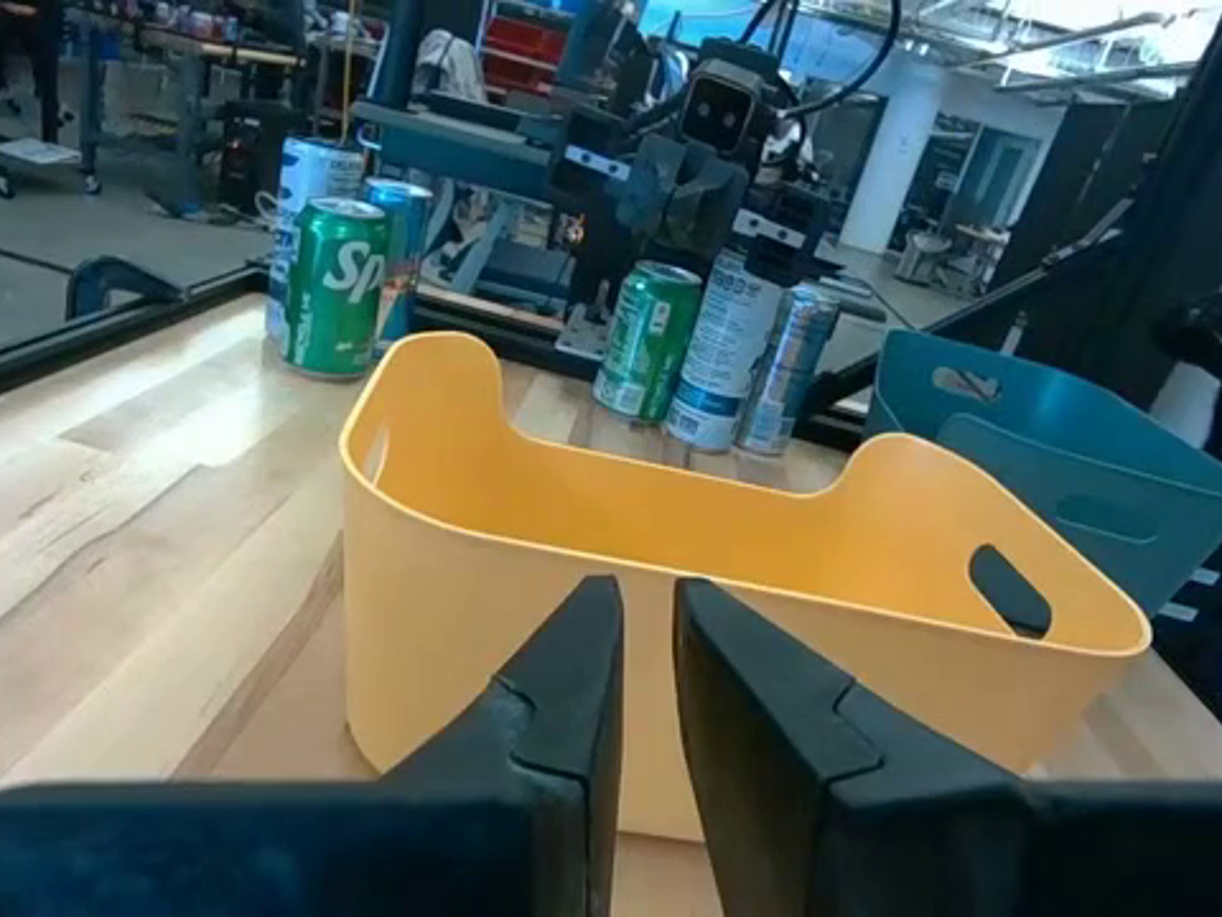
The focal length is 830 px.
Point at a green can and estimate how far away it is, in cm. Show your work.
Position in the image: (655, 317)
Edge pixels: (623, 413), (671, 265)
Size in the image = sqrt((671 - 623)^2 + (413 - 265)^2) = 156 px
Physical size ≈ 12.3 cm
Depth = focal length * physical size / size in the image = 830 * 12.3 / 156 = 65.4 cm
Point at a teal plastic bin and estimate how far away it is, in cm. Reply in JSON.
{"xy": [1131, 492], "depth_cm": 46.0}
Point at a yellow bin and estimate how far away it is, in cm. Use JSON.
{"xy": [497, 513], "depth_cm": 41.7}
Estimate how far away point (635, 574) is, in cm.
22.4
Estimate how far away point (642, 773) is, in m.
0.270
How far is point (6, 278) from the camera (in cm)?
294.0
